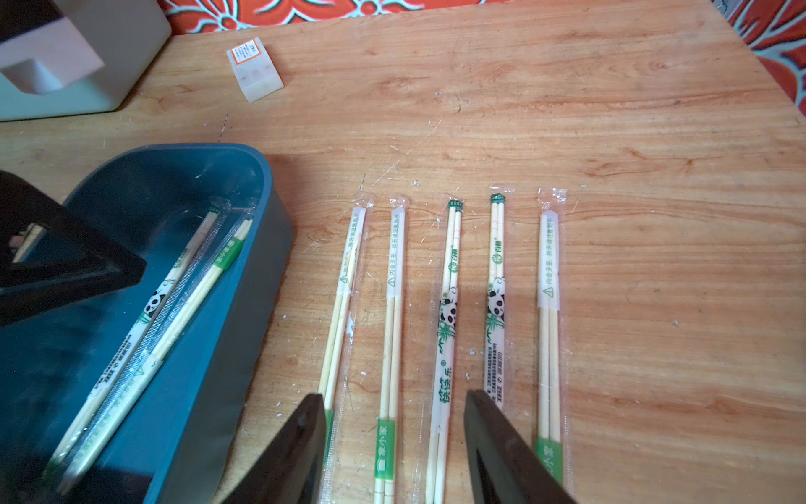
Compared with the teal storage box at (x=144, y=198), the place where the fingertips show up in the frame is lower.
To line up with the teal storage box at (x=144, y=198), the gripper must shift left.
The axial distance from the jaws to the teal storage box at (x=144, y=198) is 174 mm.
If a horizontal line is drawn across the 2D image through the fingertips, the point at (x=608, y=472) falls below it.
